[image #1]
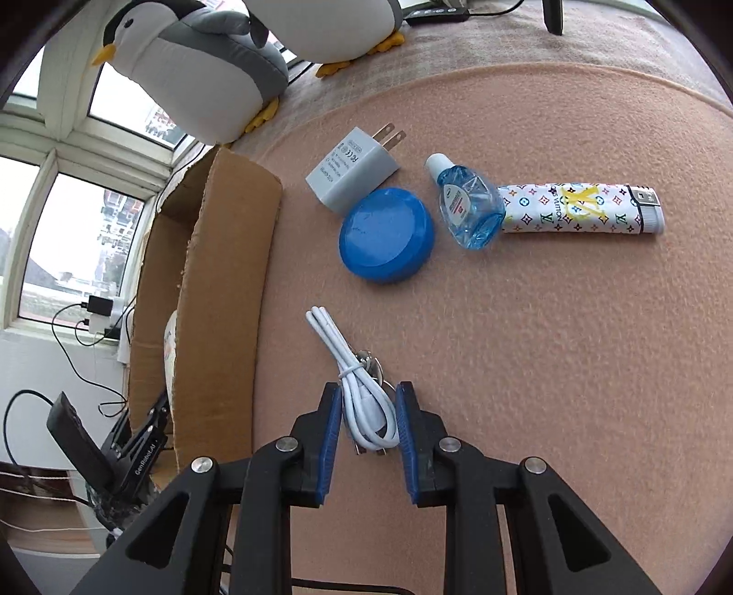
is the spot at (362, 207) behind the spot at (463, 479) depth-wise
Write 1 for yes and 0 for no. 1
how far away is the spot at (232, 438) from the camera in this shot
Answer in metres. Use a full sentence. The spot at (232, 438) appears at a camera distance of 0.159 m.
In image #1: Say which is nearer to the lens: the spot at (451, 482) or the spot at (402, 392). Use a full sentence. Of the spot at (451, 482) and the spot at (402, 392), nearest the camera position is the spot at (451, 482).
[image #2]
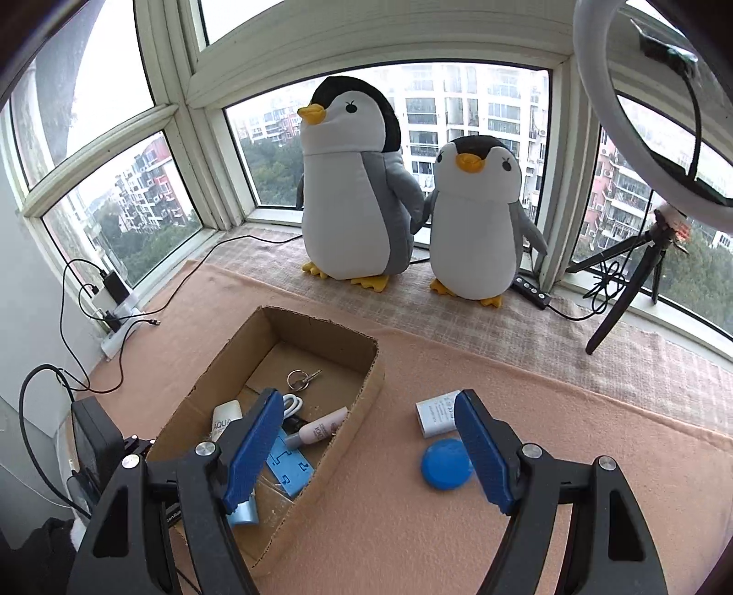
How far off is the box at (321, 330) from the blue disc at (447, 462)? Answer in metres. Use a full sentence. The direct distance between the blue disc at (447, 462) and the box at (321, 330) works out to 0.187 m.
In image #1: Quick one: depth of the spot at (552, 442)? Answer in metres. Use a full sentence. The camera sees the spot at (552, 442) at a depth of 0.088 m.
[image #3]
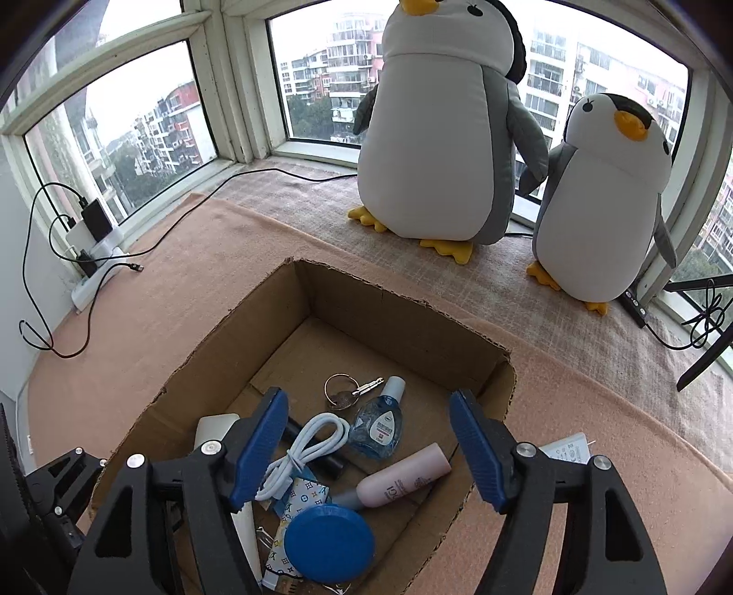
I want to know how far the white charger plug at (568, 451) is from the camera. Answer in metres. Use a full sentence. From where the picture was taken, the white charger plug at (568, 451) is about 0.137 m away.
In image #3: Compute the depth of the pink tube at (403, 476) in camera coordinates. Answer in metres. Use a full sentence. The distance from the camera to the pink tube at (403, 476) comes out to 0.137 m.
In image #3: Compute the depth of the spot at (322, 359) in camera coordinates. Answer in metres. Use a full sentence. The spot at (322, 359) appears at a camera distance of 0.210 m.
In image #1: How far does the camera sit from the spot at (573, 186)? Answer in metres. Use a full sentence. The image puts the spot at (573, 186) at a depth of 0.087 m.
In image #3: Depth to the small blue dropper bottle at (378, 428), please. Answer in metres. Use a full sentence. In camera coordinates, the small blue dropper bottle at (378, 428) has a depth of 0.157 m.
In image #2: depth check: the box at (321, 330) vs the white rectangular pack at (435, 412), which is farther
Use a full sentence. Of the box at (321, 330) and the white rectangular pack at (435, 412), the one farther from the camera is the box.
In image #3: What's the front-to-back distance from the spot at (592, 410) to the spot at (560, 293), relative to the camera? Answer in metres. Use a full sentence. Depth-wise, the spot at (560, 293) exceeds the spot at (592, 410) by 0.076 m.
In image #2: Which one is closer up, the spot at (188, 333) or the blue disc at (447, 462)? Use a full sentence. Between the spot at (188, 333) and the blue disc at (447, 462), the one that comes first in depth is the blue disc at (447, 462).
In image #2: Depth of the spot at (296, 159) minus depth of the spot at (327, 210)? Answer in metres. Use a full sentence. The depth of the spot at (296, 159) exceeds that of the spot at (327, 210) by 0.151 m.
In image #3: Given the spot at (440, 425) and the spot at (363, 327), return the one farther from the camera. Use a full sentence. Of the two, the spot at (440, 425) and the spot at (363, 327), the farther is the spot at (363, 327).
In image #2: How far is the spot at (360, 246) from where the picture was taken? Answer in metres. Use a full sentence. The spot at (360, 246) has a depth from the camera of 0.377 m.
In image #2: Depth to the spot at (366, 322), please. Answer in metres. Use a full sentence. The estimated depth of the spot at (366, 322) from the camera is 0.370 m.
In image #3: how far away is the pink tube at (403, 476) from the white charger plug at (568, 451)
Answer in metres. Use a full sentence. Measured in 3D, the distance from the white charger plug at (568, 451) to the pink tube at (403, 476) is 0.113 m.
